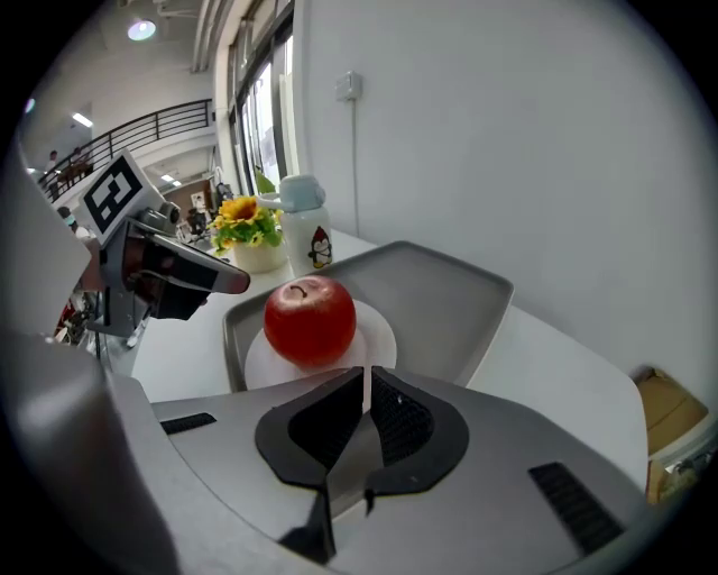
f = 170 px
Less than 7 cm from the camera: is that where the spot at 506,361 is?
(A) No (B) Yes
(A)
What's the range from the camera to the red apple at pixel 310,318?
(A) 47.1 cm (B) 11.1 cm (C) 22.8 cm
(B)
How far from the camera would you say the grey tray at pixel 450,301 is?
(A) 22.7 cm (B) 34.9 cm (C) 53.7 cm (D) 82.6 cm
(A)
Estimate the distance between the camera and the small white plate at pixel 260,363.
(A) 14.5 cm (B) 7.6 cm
(A)
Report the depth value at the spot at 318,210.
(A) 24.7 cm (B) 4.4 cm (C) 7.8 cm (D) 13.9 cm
(A)
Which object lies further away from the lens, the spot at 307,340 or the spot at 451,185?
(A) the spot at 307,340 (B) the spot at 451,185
(B)
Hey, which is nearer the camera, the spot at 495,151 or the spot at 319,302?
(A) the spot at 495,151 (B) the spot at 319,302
(B)
